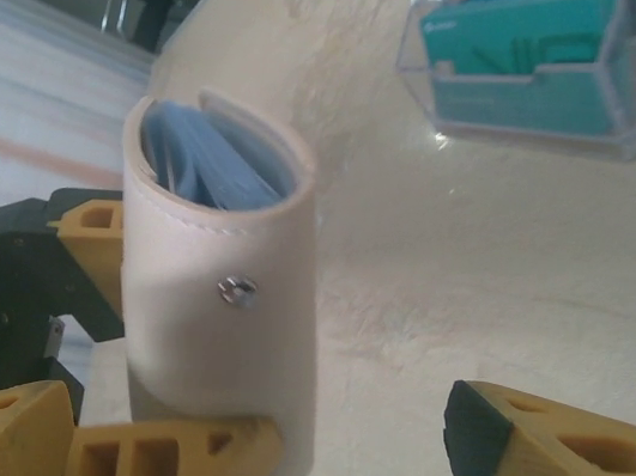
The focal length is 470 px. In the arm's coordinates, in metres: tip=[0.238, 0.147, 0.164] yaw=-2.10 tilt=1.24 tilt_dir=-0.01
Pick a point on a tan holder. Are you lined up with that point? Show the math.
Tan holder: pixel (218, 309)
Spot straight below the gripper: (607, 441)
Gap right in the picture ≈ 0.008 m (as if seen from straight overhead; perspective puts the point's pixel left of the landing spot)
Gap up in the picture ≈ 0.014 m
Picture right, in the arm's axes = (cos(yaw), sin(yaw)) = (cos(-2.10), sin(-2.10)) = (-0.505, -0.863)
Picture up, in the arm's axes = (-sin(yaw), cos(yaw)) = (0.863, -0.505)
Move = gap right · picture right + gap up · picture up = 0.008 · (-0.505, -0.863) + 0.014 · (0.863, -0.505) = (0.008, -0.014) m
Target = tip + move = (0.238, 0.147) + (0.008, -0.014) = (0.246, 0.133) m
Length of the move = √(0.008² + (-0.014)²) = 0.016 m
Lined up (within 0.02 m)? 0.016 < 0.02, so yes
